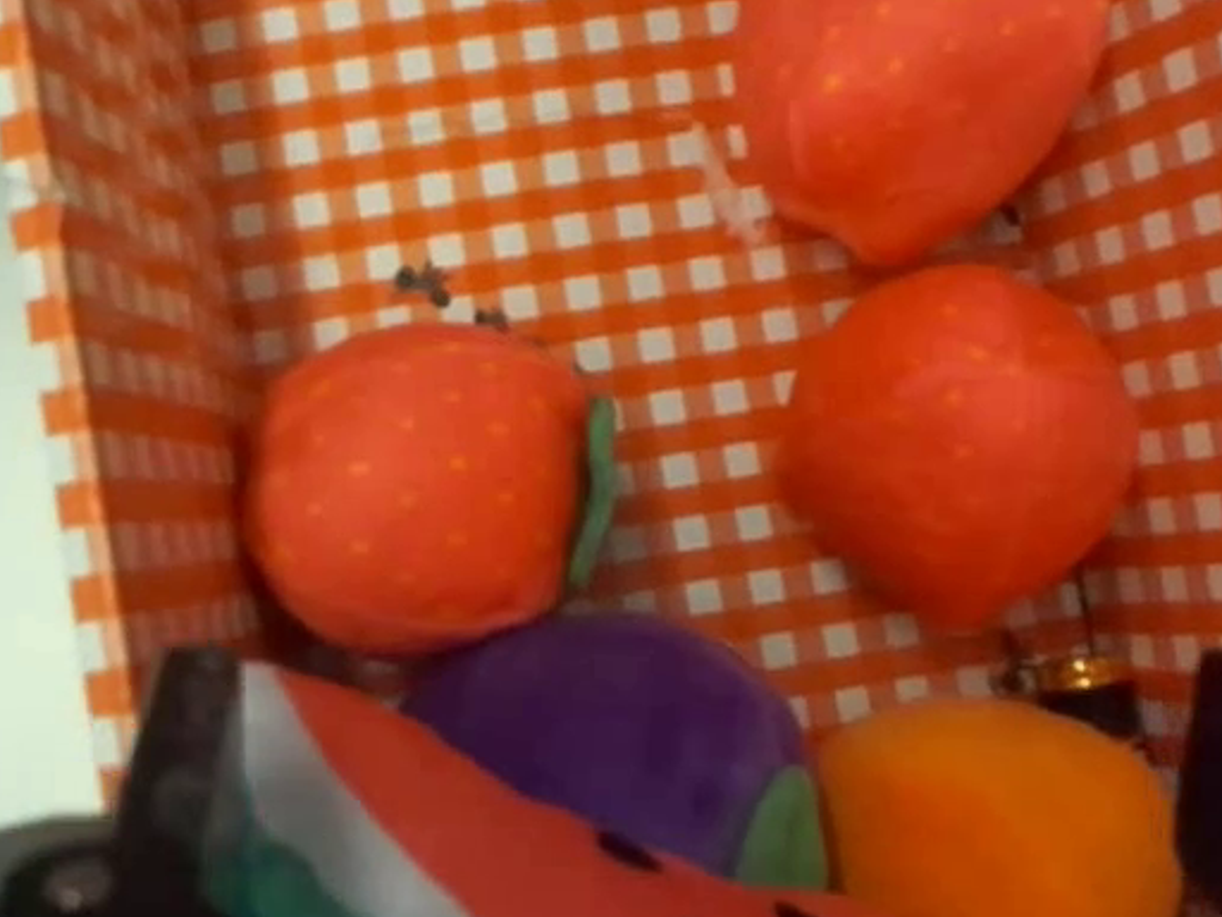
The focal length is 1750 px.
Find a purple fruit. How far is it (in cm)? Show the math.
Pixel: (600, 705)
Edges: (462, 652), (788, 788)
Size in pixels = √((788 − 462)² + (788 − 652)²) = 353 px
Real size ≈ 4.7 cm
Distance from the camera = focal length × real size / size in pixels = 1750 × 4.7 / 353 = 23.3 cm
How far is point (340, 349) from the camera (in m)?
0.25
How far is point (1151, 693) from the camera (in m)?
0.27
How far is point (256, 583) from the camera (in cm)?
25.1
